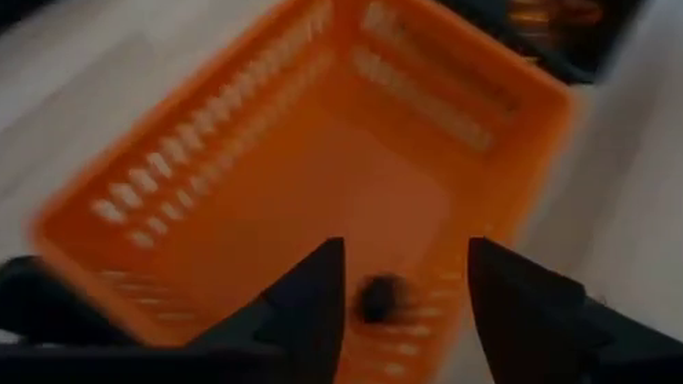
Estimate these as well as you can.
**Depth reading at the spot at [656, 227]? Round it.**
8 inches

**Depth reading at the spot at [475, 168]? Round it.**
8 inches

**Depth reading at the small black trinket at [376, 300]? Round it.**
7 inches

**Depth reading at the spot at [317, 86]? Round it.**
8 inches

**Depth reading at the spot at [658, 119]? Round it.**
9 inches

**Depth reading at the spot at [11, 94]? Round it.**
8 inches

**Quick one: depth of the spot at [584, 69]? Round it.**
7 inches

